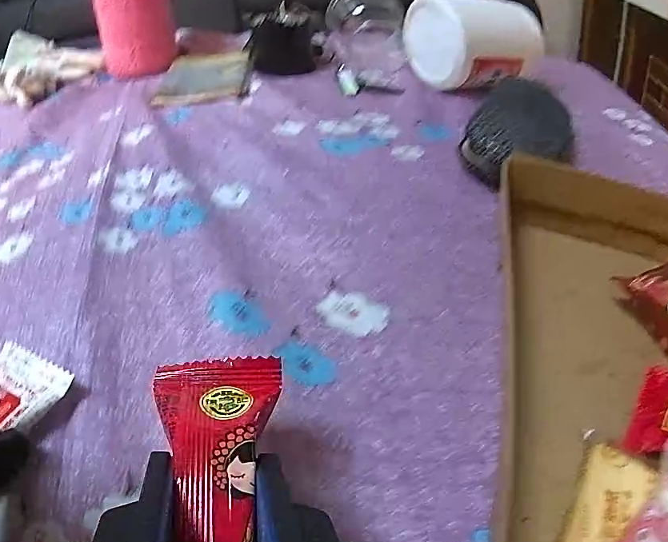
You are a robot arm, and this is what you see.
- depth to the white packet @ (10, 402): 14cm.
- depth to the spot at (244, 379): 13cm.
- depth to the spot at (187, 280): 21cm.
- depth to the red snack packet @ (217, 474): 10cm.
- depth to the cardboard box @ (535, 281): 22cm.
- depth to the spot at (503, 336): 20cm.
